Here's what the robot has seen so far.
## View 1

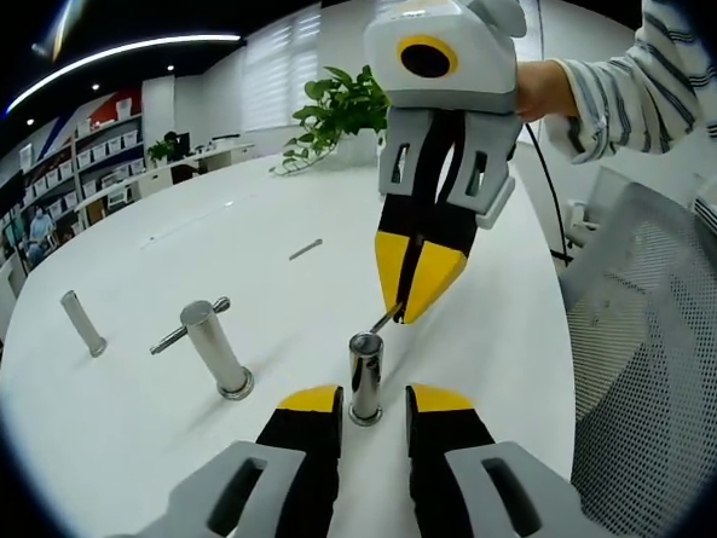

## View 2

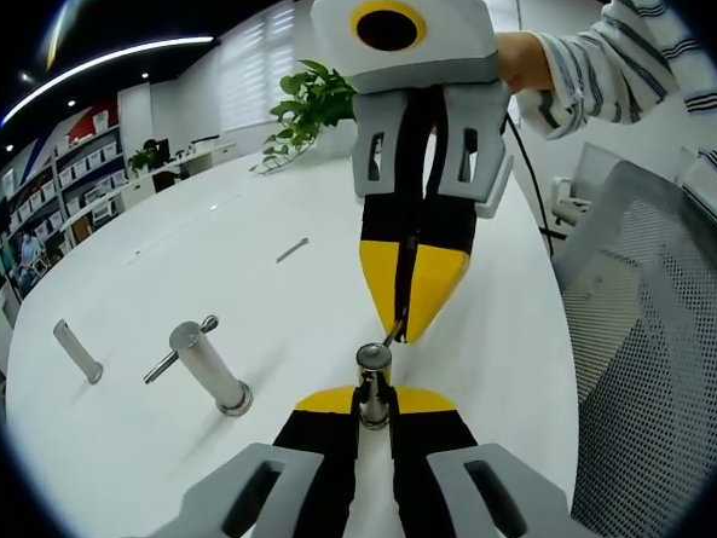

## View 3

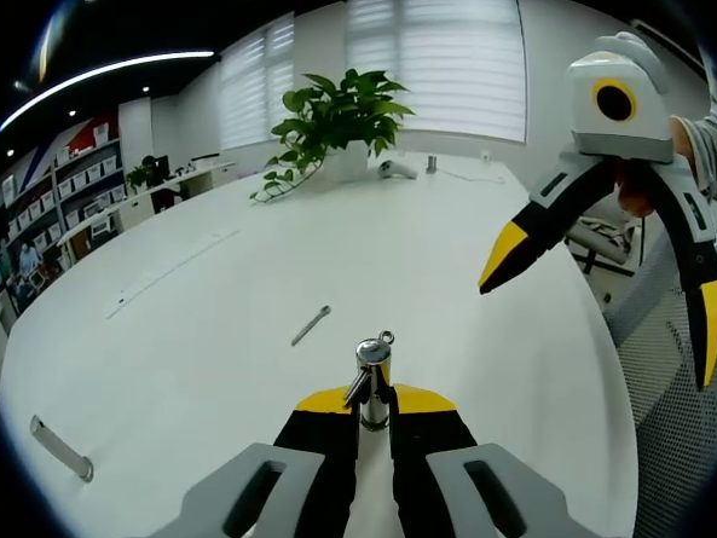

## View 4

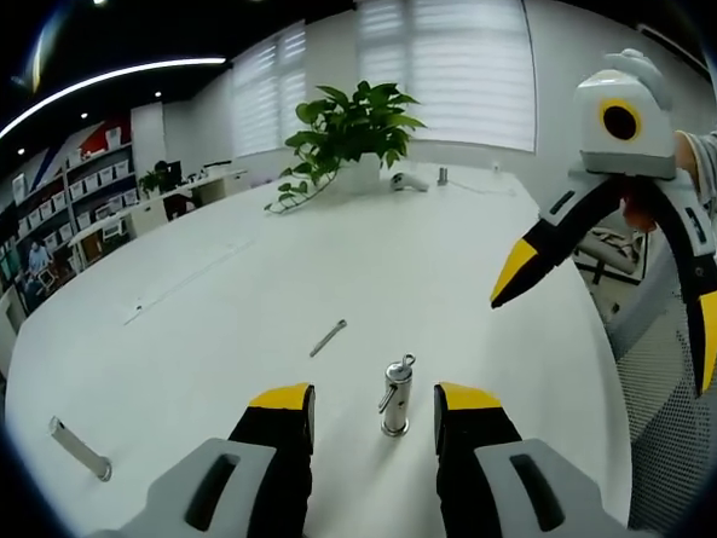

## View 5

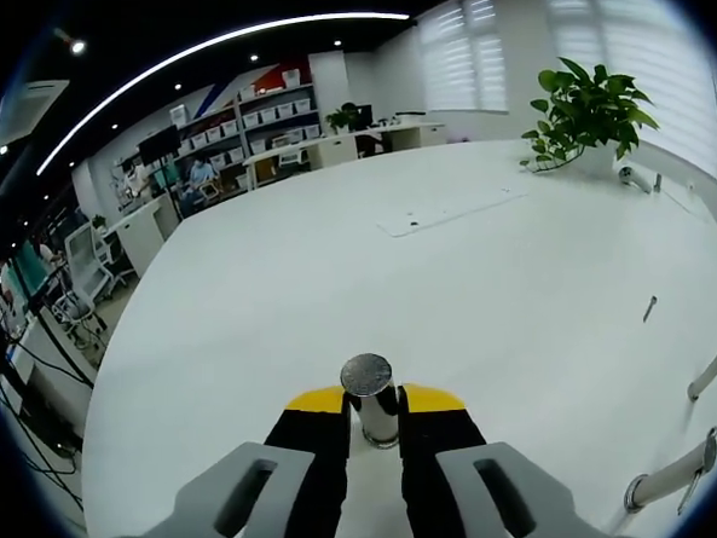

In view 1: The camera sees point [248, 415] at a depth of 12.5 centimetres.
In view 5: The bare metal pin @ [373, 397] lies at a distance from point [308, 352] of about 10.6 centimetres.
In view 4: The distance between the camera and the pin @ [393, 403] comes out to 12.3 centimetres.
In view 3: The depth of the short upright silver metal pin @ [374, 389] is 10.0 centimetres.
